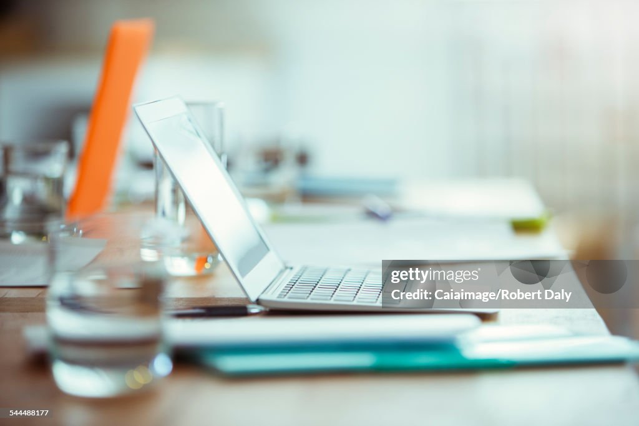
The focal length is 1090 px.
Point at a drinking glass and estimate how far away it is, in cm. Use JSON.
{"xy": [178, 213], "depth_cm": 106.2}
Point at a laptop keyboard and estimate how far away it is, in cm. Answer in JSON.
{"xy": [334, 286], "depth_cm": 92.8}
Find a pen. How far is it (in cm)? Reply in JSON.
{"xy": [216, 311], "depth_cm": 87.5}
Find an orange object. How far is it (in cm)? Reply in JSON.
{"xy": [108, 115], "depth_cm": 126.5}
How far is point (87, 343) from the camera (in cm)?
73.4
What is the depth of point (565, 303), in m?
0.925
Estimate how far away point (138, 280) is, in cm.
74.0
